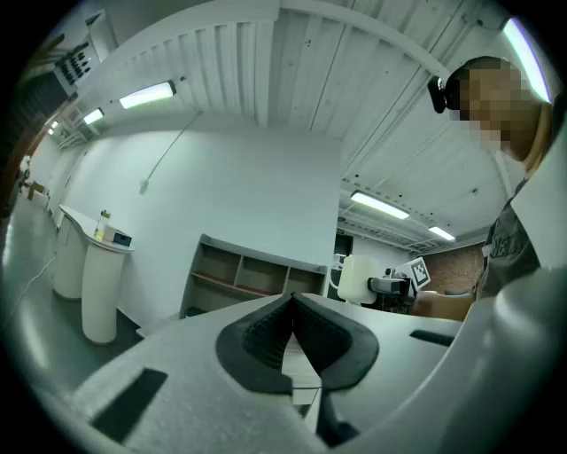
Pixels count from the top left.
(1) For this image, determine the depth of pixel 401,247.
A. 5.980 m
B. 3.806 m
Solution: B. 3.806 m
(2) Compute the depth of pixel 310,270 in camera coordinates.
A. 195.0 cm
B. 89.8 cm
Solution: B. 89.8 cm
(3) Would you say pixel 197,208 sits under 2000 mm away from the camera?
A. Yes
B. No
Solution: A. Yes
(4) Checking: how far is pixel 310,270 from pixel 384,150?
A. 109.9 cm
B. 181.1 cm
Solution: B. 181.1 cm
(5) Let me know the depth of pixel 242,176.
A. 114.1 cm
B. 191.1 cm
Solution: A. 114.1 cm
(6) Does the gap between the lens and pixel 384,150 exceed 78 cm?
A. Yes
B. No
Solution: A. Yes
